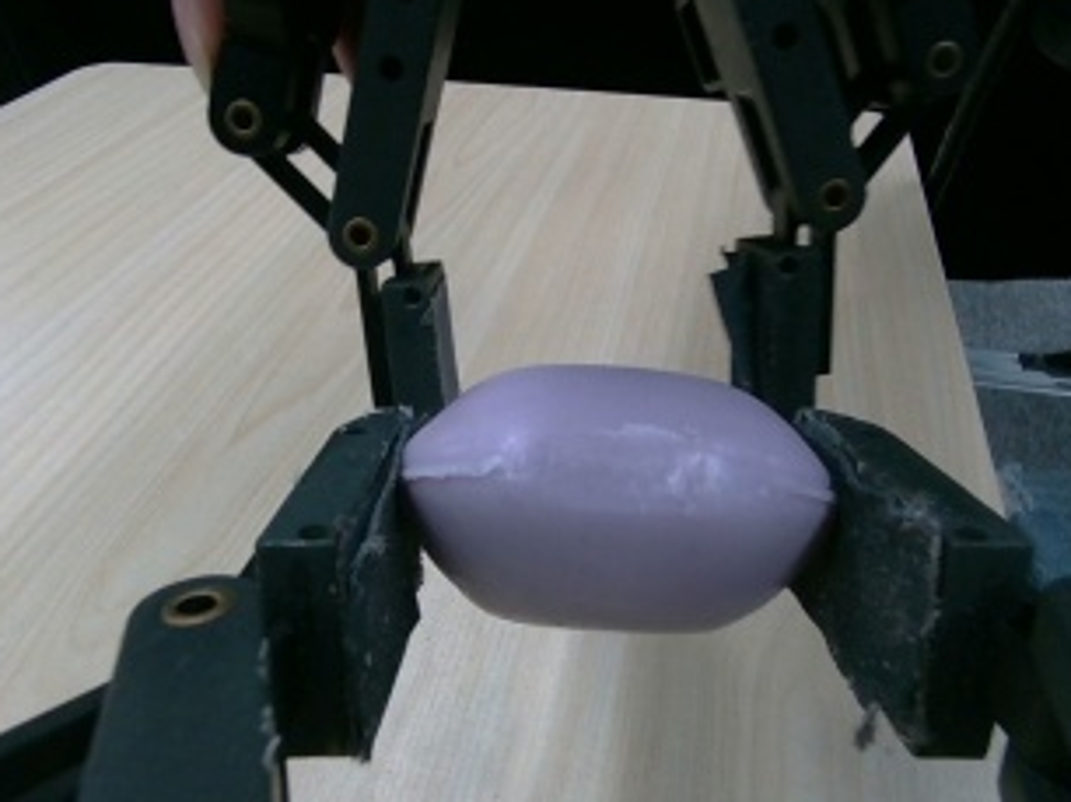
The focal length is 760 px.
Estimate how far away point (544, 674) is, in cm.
20.7
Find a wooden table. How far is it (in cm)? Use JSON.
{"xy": [61, 393], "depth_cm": 29.9}
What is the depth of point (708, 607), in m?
0.08
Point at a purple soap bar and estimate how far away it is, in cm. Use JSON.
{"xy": [614, 499], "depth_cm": 7.8}
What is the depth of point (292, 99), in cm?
11.8
